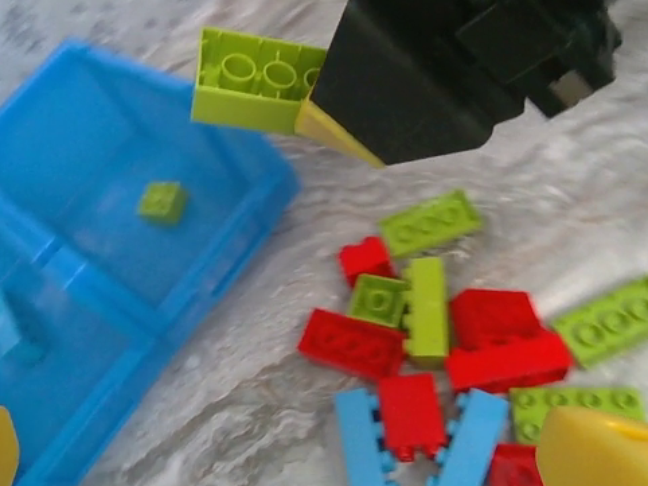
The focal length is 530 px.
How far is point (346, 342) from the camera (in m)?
0.338
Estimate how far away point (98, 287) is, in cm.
32.7
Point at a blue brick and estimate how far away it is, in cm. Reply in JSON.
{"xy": [465, 462], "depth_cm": 27.2}
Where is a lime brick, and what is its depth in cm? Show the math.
Position in the image: (641, 310)
Endpoints: (606, 293), (633, 346)
Size in pixels = sqrt((633 - 606)**2 + (346 - 293)**2) = 59 px
Physical size ~ 3.2 cm
Depth = focal length * physical size / size in pixels = 530 * 3.2 / 59 = 28.7 cm
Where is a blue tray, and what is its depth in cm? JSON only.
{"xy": [26, 229], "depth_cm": 35.5}
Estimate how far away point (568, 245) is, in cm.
33.9
